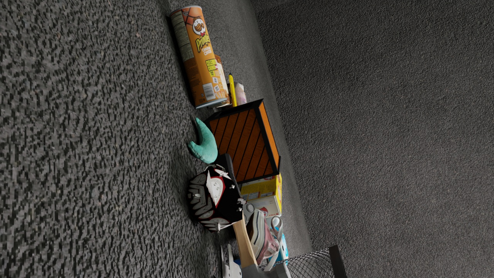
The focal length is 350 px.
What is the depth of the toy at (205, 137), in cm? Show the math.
Opposite edges: (195, 117), (210, 163)
Physical size across the view ~ 10.2 cm
Size in the image = sqrt((210 - 195)**2 + (163 - 117)**2) = 48 px
Distance from the camera = focal length * physical size / size in the image = 350 * 10.2 / 48 = 74.4 cm
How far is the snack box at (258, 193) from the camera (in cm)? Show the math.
Opposite edges: (267, 177), (267, 217)
Physical size across the view ~ 11.8 cm
Size in the image = 217 - 177 = 40 px
Distance from the camera = focal length * physical size / size in the image = 350 * 11.8 / 40 = 103.2 cm
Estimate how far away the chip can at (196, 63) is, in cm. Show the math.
Opposite edges: (185, 7), (213, 107)
Physical size across the view ~ 23.7 cm
Size in the image = sqrt((213 - 185)**2 + (107 - 7)**2) = 104 px
Distance from the camera = focal length * physical size / size in the image = 350 * 23.7 / 104 = 79.8 cm
